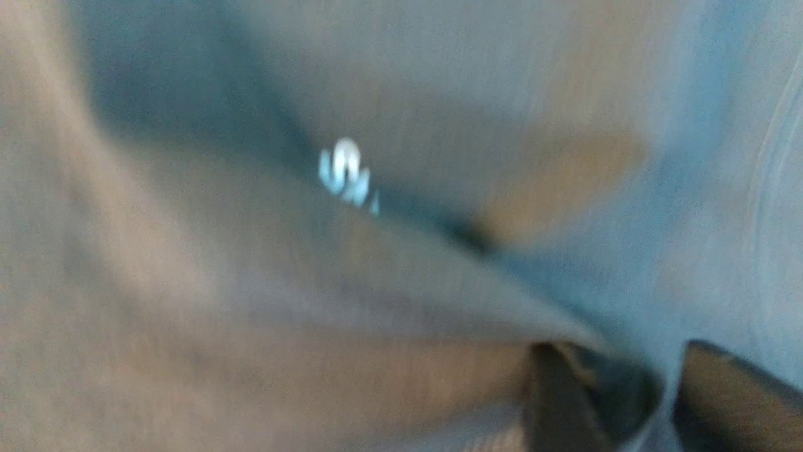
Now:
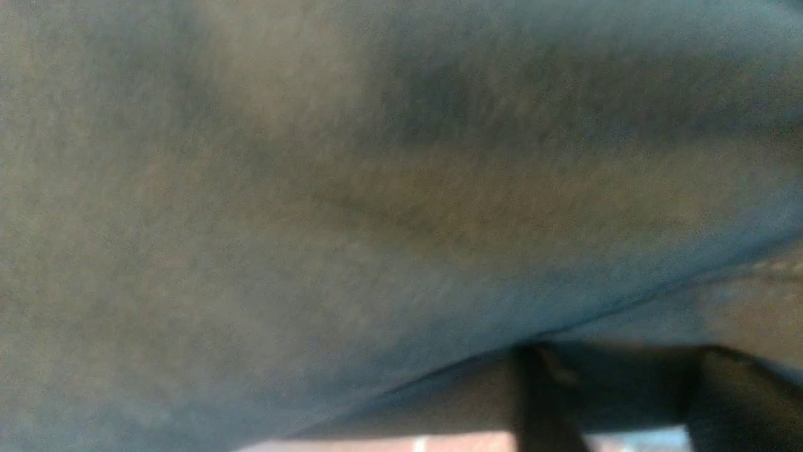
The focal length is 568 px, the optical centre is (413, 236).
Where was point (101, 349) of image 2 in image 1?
out of view
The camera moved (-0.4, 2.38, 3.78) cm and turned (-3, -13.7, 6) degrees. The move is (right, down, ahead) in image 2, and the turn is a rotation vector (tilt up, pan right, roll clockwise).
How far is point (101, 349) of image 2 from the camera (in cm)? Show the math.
Match in image 1: out of view, so can't triangulate
Depth ≈ 11.8 cm
